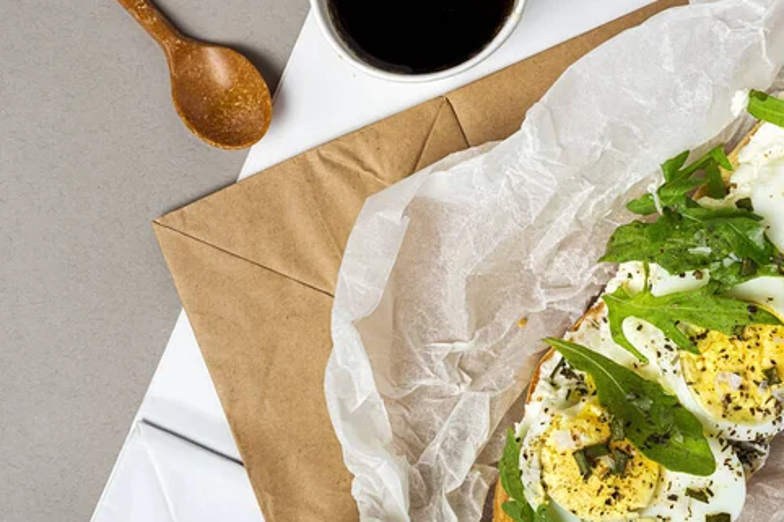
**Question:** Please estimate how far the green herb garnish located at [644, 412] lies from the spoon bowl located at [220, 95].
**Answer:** Approx. 6.3 inches.

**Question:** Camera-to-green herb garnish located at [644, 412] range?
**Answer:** Approx. 14.0 inches.

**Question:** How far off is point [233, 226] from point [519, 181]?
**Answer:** Approx. 3.5 inches.

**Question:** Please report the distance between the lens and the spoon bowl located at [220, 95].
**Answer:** Approx. 15.6 inches.

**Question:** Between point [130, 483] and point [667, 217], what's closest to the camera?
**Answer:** Point [667, 217].

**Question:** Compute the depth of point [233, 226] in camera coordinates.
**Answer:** Approx. 15.7 inches.

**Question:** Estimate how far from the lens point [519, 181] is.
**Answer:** Approx. 15.0 inches.

